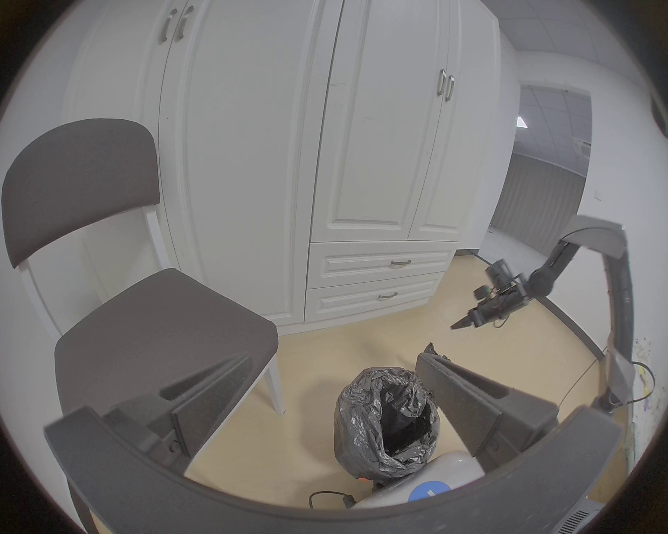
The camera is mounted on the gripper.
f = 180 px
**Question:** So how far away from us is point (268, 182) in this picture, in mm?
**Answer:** 416 mm.

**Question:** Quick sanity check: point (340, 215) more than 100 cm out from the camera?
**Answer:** No.

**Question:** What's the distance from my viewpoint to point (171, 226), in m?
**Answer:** 0.370 m.

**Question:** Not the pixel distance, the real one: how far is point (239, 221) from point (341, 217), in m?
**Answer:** 0.295 m.

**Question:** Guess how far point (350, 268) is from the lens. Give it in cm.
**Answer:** 66.8 cm.

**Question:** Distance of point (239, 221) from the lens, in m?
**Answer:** 0.441 m.

